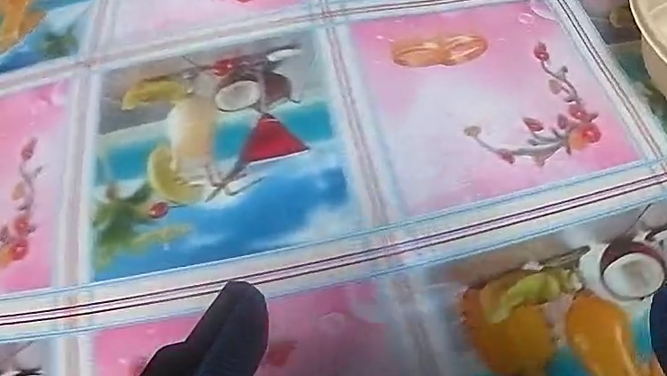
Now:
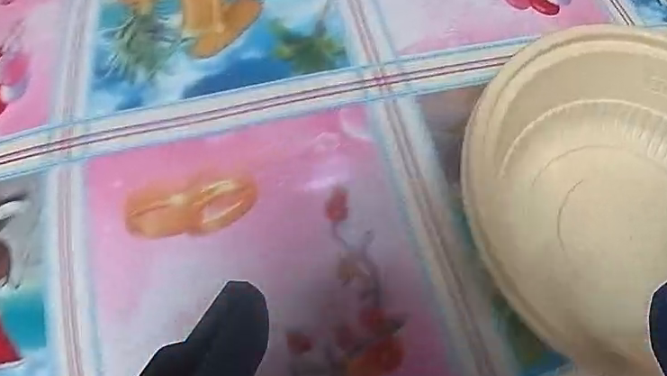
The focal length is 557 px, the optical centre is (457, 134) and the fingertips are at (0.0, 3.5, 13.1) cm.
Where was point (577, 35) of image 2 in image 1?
out of view
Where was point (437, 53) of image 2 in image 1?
out of view
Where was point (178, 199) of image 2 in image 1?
[431, 45]
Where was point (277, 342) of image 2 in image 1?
[519, 124]
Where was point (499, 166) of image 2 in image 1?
[650, 19]
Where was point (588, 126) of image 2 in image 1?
out of view
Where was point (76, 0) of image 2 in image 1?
out of view
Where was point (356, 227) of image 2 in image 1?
[556, 63]
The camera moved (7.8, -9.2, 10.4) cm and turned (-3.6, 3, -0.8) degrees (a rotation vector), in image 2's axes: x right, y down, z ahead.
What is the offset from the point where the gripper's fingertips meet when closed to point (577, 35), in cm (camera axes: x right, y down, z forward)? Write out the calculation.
In image 1: out of view, so can't triangulate
Depth by eye ≈ 21.3 cm
Right of the camera ≈ 4.7 cm
Down from the camera ≈ -3.9 cm
From the fingertips = (right, down, depth) - fingertips = (4.7, -3.9, 21.3) - (0.0, 3.5, 13.1) = (4.7, -7.4, 8.2) cm
Between the fingers? no
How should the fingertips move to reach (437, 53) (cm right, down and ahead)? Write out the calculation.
In image 1: out of view, so can't triangulate
Depth by eye ≈ 25.8 cm
Right of the camera = (x - centre x) * depth / focal length = (437 - 457) * 25.8 / 557 = -0.9 cm
Down from the camera = (y - centre y) * depth / focal length = (53 - 134) * 25.8 / 557 = -3.8 cm
From the fingertips = (right, down, depth) - fingertips = (-0.9, -3.8, 25.8) - (0.0, 3.5, 13.1) = (-0.9, -7.3, 12.7) cm
Between the fingers? no
